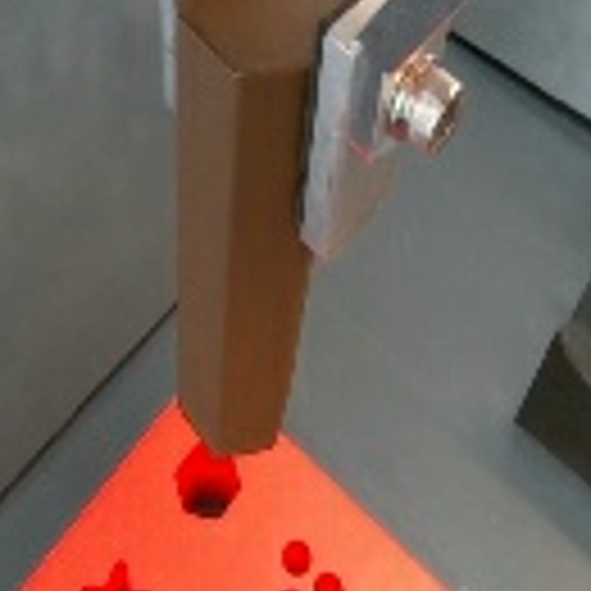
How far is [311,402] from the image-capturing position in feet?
1.543

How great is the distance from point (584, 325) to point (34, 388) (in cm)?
36.7

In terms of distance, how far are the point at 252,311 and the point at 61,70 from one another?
33.2 cm

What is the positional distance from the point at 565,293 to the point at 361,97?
17.83 inches

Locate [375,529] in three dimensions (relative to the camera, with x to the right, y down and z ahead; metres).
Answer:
(0.041, 0.092, 0.379)

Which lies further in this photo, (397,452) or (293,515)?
(397,452)

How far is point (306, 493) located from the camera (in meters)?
0.386

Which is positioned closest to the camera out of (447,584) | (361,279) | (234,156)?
(234,156)

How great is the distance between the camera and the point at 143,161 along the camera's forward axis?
0.474 m

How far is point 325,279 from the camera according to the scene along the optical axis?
1.702 ft

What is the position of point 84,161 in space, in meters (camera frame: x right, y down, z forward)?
(-0.136, -0.065, 0.447)

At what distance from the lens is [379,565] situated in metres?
0.370

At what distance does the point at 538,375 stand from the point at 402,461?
0.296 feet

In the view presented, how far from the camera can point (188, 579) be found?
35.9cm

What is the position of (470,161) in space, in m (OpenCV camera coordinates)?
(0.139, -0.081, 0.586)

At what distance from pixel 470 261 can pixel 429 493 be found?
5.86 inches

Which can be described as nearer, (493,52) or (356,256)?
(356,256)

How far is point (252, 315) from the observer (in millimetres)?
157

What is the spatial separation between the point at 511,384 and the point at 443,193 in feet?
0.435

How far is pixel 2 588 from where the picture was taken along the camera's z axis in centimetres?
39.6

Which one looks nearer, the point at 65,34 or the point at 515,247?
the point at 65,34

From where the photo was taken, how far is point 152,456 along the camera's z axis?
1.275 ft

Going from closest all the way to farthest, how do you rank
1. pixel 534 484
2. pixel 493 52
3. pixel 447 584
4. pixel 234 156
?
1. pixel 234 156
2. pixel 447 584
3. pixel 534 484
4. pixel 493 52
